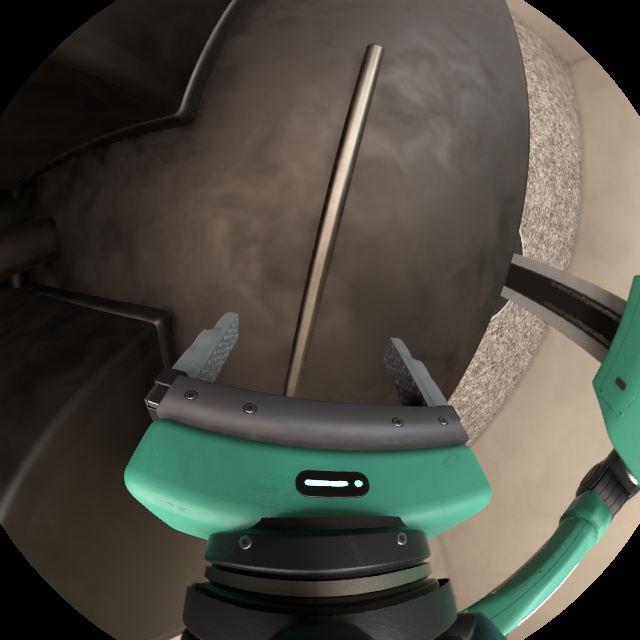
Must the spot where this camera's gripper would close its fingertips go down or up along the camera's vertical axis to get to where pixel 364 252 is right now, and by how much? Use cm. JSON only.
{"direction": "up", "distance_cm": 8.2}

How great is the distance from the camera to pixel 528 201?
0.823m

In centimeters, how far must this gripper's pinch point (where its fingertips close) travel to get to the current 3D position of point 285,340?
10.8

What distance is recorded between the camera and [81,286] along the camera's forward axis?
0.219 metres

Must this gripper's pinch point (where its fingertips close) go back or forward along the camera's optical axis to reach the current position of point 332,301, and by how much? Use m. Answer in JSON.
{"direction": "forward", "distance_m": 0.082}

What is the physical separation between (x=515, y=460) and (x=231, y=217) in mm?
2368

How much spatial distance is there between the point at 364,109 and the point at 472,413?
2.100 m

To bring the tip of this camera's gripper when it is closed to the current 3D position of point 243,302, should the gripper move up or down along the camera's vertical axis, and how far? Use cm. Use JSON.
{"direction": "up", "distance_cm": 3.2}

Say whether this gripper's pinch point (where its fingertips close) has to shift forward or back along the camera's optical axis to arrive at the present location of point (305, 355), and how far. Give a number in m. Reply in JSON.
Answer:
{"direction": "forward", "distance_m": 0.091}

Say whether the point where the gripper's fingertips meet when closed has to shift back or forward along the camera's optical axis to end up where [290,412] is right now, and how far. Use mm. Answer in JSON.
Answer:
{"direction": "back", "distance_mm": 96}

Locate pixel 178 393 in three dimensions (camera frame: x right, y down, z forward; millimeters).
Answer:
(-47, 24, 63)

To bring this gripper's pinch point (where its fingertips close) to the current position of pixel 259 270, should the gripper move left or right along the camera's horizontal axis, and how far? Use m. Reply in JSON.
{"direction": "left", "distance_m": 0.059}

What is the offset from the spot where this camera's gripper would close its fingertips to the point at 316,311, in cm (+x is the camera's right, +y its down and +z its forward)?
(0.1, -2.2, 7.0)

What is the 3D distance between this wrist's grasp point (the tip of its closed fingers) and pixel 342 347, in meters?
0.113

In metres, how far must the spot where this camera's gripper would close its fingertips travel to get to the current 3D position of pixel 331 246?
0.092

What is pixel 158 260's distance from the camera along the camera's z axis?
217 millimetres

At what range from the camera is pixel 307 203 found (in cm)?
20.2

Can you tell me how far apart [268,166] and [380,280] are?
0.166 metres

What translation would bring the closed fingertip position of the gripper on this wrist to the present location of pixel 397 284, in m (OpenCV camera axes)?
(0.089, -0.052, 0.075)

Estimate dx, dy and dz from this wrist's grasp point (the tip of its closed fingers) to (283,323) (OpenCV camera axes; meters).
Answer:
(-0.037, -0.009, 0.092)
